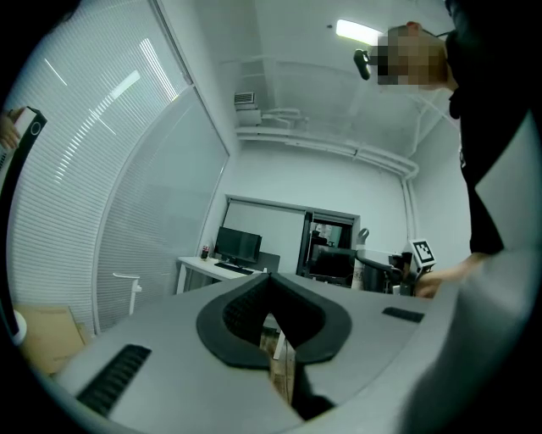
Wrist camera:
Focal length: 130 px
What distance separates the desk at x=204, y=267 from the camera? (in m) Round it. 1.1 m
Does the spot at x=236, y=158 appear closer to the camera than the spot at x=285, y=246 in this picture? no
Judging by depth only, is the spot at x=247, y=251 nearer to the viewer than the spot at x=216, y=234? yes
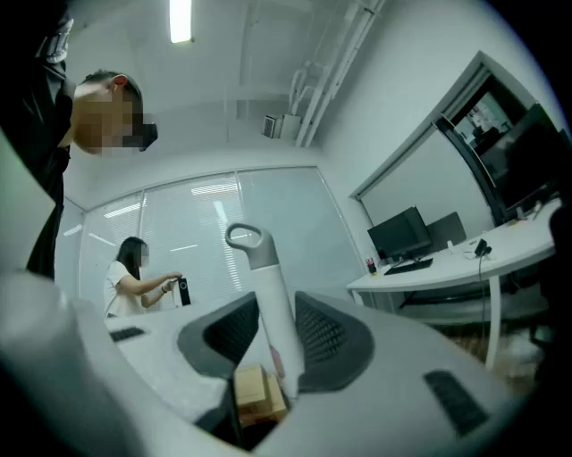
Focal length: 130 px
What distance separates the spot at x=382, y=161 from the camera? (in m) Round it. 1.1 m
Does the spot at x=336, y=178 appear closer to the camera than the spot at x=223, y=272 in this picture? no
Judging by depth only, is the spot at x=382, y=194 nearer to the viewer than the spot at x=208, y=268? no
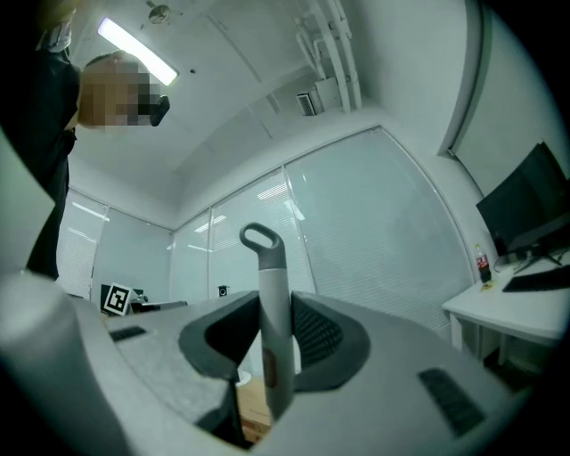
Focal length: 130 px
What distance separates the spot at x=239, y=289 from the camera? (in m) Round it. 1.1 m
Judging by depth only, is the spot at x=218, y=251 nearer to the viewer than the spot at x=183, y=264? yes
